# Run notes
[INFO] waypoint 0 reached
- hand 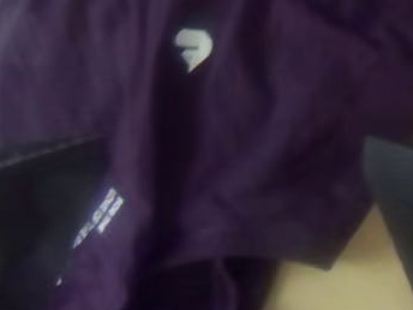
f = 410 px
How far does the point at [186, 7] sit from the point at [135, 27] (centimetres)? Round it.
The distance is about 5 centimetres.
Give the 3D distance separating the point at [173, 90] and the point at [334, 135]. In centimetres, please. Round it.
I get 13 centimetres.
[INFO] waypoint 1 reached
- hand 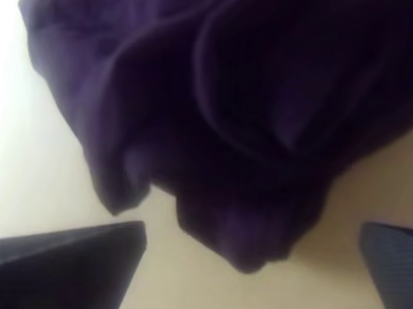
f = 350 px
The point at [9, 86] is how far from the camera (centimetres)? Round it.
The camera is 29 centimetres from the point at [9, 86].
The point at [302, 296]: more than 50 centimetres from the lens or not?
no
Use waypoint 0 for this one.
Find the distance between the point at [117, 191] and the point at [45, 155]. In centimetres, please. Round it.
About 26 centimetres.
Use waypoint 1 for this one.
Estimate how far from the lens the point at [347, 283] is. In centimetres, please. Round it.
19 centimetres, roughly.
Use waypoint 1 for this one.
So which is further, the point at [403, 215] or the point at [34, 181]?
The point at [34, 181] is more distant.
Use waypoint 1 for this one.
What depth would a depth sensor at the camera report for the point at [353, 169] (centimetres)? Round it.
Roughly 19 centimetres.
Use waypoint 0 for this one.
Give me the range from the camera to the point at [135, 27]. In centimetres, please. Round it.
33 centimetres from the camera.
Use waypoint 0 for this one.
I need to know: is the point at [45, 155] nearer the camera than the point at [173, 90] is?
yes
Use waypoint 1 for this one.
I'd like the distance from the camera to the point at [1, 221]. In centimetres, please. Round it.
29 centimetres or so.
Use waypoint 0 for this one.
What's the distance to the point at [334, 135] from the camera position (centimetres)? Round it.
27 centimetres, roughly.
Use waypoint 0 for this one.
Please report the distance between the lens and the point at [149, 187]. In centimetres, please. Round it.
I'd estimate 31 centimetres.
